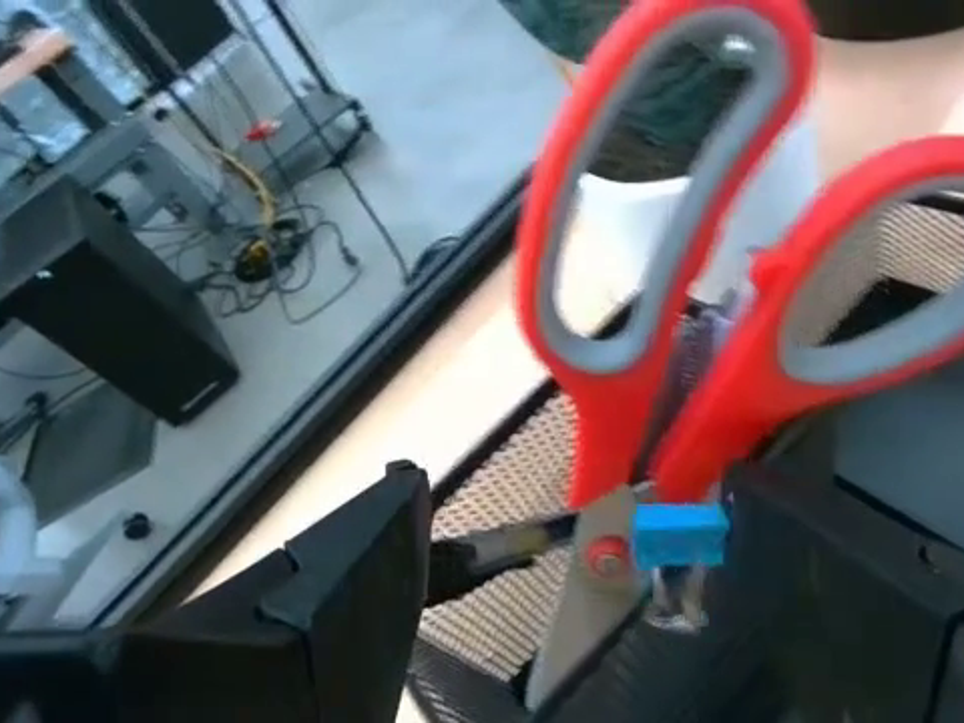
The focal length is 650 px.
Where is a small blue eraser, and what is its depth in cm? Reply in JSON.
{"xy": [679, 531], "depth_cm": 10.3}
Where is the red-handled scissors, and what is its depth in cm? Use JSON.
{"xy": [774, 378], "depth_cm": 11.5}
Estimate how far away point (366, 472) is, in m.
0.299
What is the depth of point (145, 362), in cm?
181.3
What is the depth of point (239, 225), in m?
2.570
